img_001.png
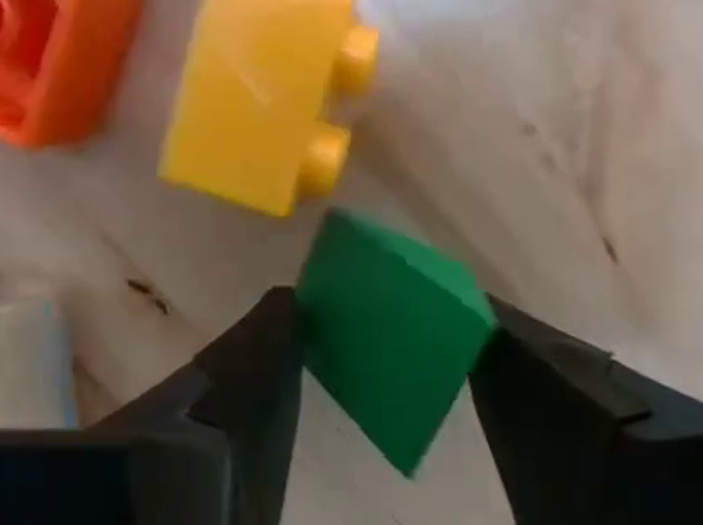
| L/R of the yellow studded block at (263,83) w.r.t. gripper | left |
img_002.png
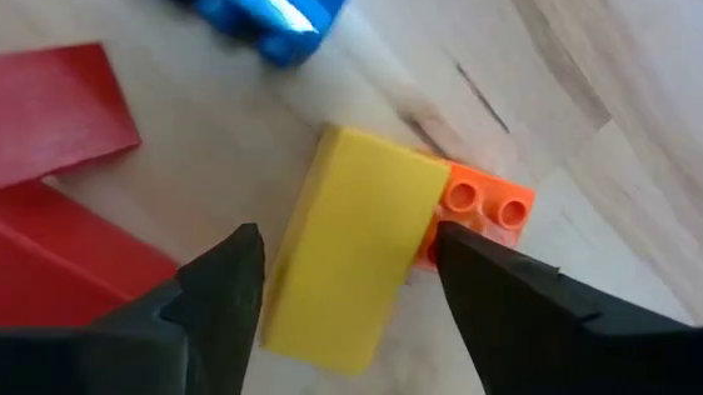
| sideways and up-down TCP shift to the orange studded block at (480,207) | right: 3.4 centimeters and up: 0.7 centimeters |
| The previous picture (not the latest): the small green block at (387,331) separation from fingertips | 1.6 centimeters |
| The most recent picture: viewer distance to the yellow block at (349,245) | 10.0 centimeters |
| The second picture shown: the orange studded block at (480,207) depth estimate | 11.2 centimeters |
